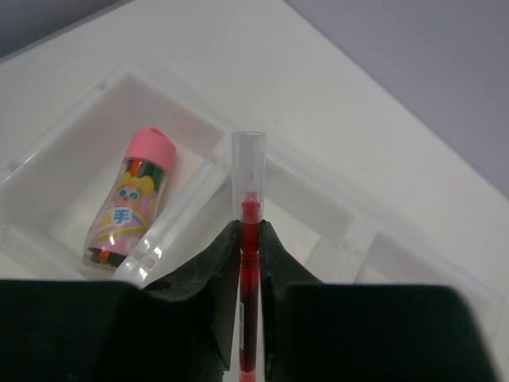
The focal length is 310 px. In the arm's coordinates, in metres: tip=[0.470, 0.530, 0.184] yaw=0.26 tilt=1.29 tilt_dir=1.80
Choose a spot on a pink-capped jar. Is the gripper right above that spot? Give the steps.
Pink-capped jar: at (128, 212)
Spot straight below the gripper: (249, 228)
Error right in the image ~ -0.088 m
Error up in the image ~ 0.038 m
Image right, in the arm's axes = (cos(yaw), sin(yaw)) = (cos(0.26), sin(0.26)) = (0.966, 0.257)
Image up, in the arm's axes = (-sin(yaw), cos(yaw)) = (-0.257, 0.966)
Move = error right * image right + error up * image up = -0.088 * (0.966, 0.257) + 0.038 * (-0.257, 0.966) = (-0.095, 0.014) m
Target = tip + move = (0.470, 0.530) + (-0.095, 0.014) = (0.375, 0.544) m
Length of the move = sqrt((-0.095)**2 + 0.014**2) = 0.096 m
Lined up (within 0.02 m)? 0.096 >= 0.02, so no
